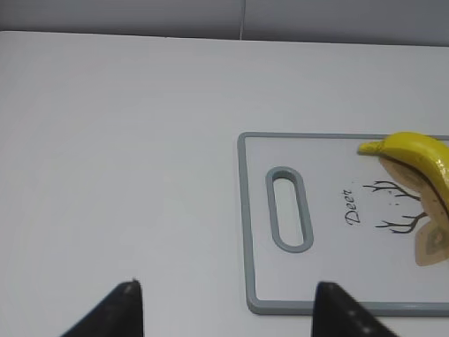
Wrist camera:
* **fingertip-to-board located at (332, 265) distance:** 11.8 inches.
